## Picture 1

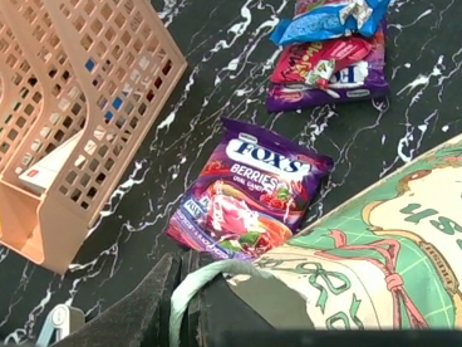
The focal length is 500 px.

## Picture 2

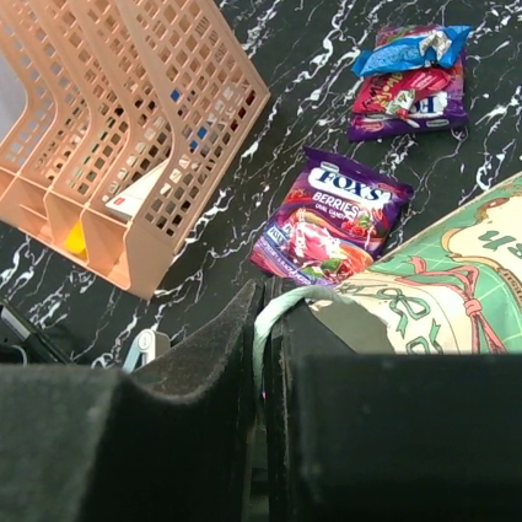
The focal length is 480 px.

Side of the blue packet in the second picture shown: right.
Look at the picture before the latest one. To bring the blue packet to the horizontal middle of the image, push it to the left.
